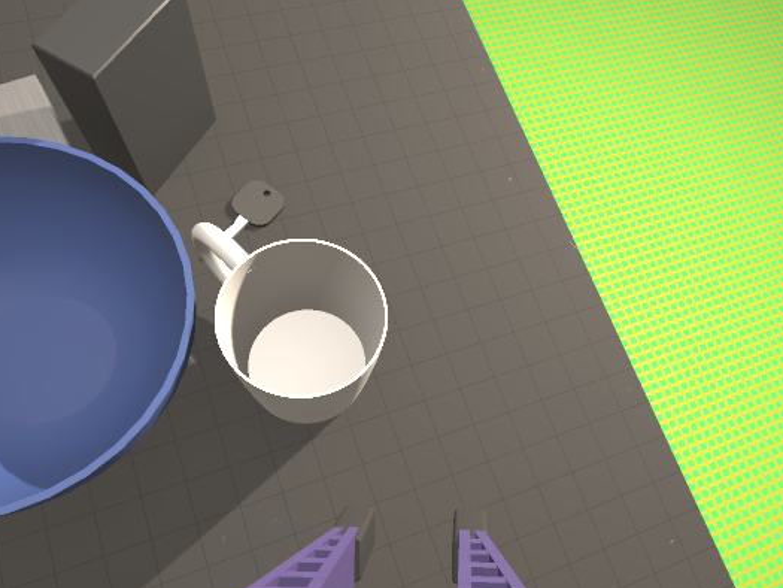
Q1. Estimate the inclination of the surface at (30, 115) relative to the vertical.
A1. 90 deg

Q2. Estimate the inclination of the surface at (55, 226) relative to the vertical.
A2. 38 deg

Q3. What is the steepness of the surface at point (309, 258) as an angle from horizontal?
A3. 88 deg

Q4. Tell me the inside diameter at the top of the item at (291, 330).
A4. 7 cm

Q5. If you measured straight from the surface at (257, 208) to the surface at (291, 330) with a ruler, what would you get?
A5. 7 cm

